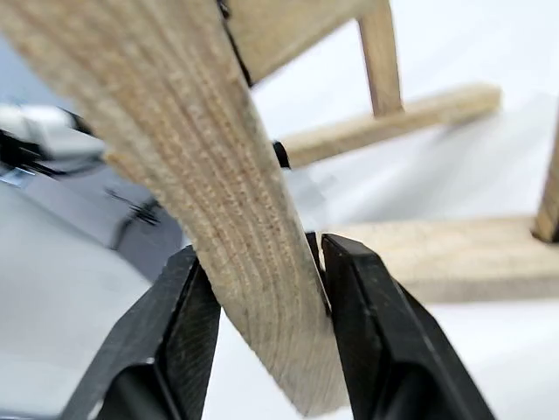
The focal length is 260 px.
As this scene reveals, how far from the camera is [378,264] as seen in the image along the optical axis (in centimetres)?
6.7

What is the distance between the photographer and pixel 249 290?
72 millimetres

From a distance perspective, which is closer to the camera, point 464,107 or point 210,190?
point 210,190

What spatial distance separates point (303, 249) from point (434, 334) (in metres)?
0.035

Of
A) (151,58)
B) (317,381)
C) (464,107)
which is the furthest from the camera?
(464,107)

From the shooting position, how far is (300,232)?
71 millimetres

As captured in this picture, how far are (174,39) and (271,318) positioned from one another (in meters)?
0.072

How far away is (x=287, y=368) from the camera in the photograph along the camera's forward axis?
3.59 inches

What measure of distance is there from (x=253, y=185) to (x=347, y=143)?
205mm

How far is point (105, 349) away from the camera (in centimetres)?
5.7

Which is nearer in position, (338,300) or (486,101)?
(338,300)

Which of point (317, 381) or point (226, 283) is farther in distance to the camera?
point (317, 381)

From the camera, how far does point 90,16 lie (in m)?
0.050

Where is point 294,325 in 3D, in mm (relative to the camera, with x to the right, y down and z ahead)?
(6, 30, 81)

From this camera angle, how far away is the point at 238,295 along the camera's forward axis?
0.235 feet

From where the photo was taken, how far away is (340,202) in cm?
30.8

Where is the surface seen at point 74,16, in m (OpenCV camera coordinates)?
(-0.038, -0.040, 0.049)

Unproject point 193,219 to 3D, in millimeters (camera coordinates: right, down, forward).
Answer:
(-20, -2, 63)

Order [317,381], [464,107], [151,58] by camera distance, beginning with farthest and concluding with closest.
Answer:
1. [464,107]
2. [317,381]
3. [151,58]

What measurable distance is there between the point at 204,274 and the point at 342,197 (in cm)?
26.3

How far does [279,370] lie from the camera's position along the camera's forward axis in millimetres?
90

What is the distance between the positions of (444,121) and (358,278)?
25.6 cm

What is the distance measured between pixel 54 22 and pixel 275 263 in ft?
0.220
